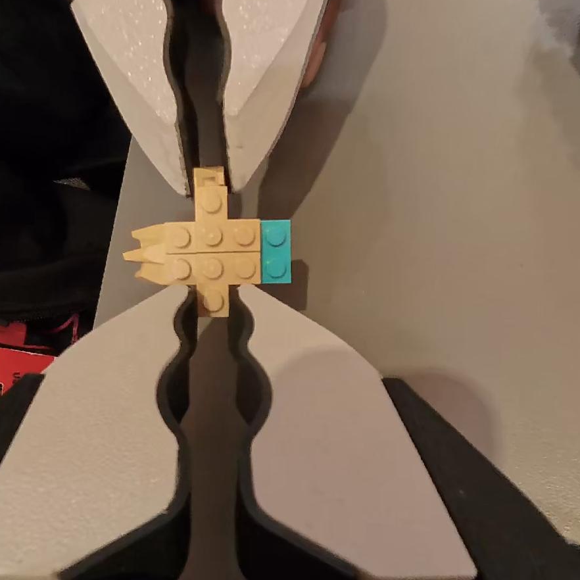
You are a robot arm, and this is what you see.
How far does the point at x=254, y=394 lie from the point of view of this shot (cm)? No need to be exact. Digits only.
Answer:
10
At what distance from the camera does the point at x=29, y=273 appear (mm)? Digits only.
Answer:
294
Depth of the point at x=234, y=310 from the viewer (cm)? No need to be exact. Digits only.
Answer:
12
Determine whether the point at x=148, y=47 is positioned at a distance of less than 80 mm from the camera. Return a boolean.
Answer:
False
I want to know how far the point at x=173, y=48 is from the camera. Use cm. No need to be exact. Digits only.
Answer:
14
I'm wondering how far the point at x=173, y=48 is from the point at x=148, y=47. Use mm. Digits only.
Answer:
7
